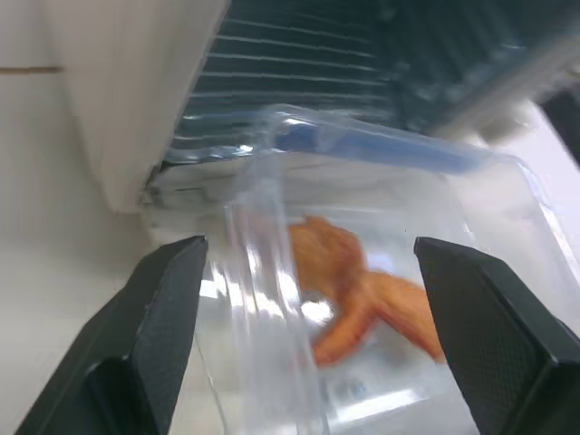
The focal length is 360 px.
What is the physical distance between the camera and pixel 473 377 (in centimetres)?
7.2

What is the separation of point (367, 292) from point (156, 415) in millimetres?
153

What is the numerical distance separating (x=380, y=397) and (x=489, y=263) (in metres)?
0.155

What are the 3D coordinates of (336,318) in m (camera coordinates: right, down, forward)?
(0.026, 0.055, 0.198)

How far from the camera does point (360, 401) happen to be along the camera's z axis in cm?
19.3

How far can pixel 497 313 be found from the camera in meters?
0.065

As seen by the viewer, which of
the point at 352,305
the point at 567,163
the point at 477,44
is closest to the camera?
the point at 352,305

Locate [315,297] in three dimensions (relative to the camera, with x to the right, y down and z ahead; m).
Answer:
(0.014, 0.044, 0.199)

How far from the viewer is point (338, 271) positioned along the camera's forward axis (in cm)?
20.5

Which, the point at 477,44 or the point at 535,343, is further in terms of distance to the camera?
the point at 477,44

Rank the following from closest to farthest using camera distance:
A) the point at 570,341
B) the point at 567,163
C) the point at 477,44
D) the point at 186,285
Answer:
the point at 570,341 → the point at 186,285 → the point at 477,44 → the point at 567,163

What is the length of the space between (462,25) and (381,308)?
0.236 m

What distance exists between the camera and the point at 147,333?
0.061 metres

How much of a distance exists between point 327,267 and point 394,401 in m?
0.085

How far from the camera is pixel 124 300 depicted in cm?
6.4

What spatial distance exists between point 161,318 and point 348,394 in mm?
157

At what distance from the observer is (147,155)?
0.464 feet

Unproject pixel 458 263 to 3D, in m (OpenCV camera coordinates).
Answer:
(0.038, 0.010, 0.079)

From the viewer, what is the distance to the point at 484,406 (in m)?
0.069

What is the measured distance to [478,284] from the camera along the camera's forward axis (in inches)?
2.81

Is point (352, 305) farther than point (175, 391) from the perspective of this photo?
Yes

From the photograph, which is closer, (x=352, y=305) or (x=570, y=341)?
(x=570, y=341)

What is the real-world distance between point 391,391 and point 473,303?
0.512 ft
